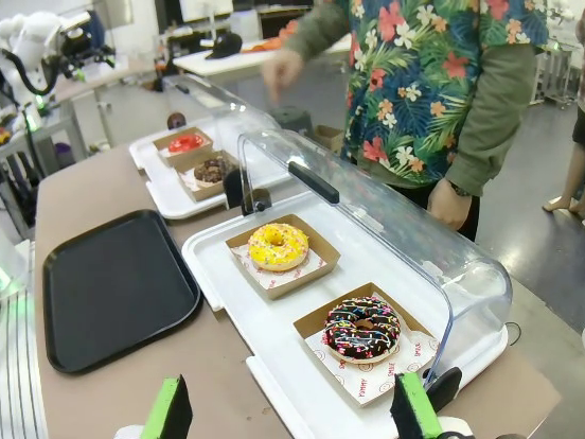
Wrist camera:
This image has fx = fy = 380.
- Let's figure out how wide the donut located at (x=362, y=326) is. Tell me briefly.
- Somewhere near 9.2 cm.
- Tell me the distance from the viewpoint to the donut located at (x=362, y=326). Tell me briefly.
- I'd say 45.9 cm.
